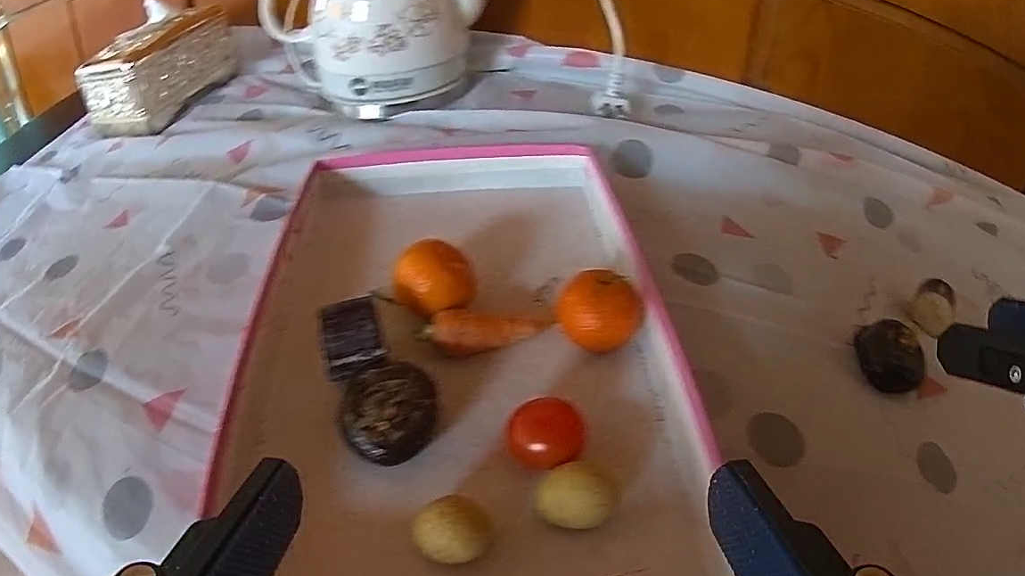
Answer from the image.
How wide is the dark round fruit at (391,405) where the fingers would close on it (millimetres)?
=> 39
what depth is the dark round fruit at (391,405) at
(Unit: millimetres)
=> 211
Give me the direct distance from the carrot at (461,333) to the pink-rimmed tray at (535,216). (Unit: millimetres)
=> 125
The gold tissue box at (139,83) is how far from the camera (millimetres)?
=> 441
